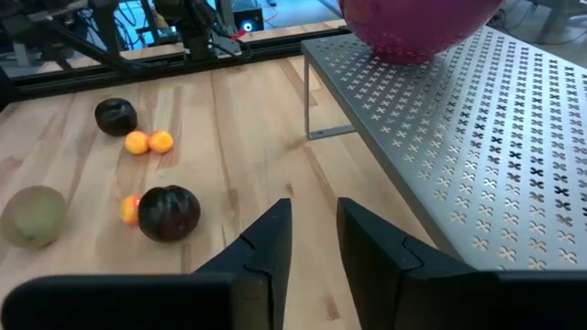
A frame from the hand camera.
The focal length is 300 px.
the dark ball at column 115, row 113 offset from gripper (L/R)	274 mm to the left
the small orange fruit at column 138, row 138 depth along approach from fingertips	305 mm
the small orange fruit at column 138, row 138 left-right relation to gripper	left
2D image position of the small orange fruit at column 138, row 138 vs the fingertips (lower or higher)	higher
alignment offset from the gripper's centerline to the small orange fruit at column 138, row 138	226 mm to the left / 56 mm down
